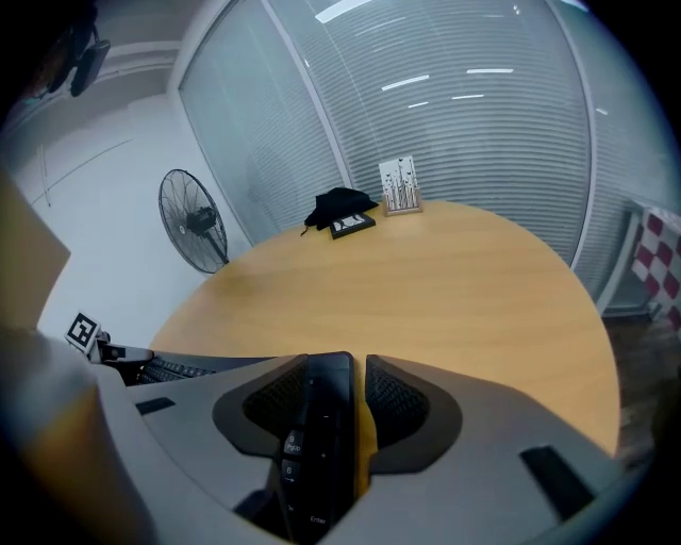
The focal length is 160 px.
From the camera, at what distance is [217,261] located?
3.430 ft

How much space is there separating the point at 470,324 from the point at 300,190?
0.93 m

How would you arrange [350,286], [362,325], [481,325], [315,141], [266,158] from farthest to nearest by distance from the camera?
1. [266,158]
2. [315,141]
3. [350,286]
4. [362,325]
5. [481,325]

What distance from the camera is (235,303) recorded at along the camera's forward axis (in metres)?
0.30

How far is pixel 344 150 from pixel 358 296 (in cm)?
69.6

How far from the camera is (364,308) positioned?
177 millimetres

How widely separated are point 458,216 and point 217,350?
49.0 cm

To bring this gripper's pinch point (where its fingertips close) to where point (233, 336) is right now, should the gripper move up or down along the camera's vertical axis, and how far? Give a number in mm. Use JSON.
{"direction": "down", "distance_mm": 45}

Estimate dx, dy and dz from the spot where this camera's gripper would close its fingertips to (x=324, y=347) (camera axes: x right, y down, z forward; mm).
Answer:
(-9, 21, 44)

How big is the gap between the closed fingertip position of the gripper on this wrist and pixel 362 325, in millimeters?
59

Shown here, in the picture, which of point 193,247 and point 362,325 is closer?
point 362,325

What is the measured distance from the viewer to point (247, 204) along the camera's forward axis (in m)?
1.06

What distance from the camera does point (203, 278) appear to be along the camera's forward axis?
116.8 cm

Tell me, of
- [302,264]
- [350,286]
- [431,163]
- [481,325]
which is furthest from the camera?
[431,163]

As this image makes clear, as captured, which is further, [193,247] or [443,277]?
[193,247]

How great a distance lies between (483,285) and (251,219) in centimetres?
139.1

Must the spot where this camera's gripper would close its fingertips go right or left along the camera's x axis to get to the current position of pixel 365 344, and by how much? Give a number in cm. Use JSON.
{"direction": "right", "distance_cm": 3.0}

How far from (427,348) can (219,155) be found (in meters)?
1.53

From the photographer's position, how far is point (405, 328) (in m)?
0.14

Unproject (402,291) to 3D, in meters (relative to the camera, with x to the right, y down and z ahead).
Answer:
(0.072, 0.021, 0.178)

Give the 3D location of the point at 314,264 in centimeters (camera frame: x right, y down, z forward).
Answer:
(-5.2, -1.7, 31.6)

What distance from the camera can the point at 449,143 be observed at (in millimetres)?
422

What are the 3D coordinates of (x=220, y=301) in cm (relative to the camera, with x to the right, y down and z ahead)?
(-29.1, 7.0, 33.6)

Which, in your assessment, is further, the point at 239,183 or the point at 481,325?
the point at 239,183

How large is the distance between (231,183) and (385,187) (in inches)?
47.76

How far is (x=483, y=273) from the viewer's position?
148 mm

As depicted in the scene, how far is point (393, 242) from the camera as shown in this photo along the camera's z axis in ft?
0.92
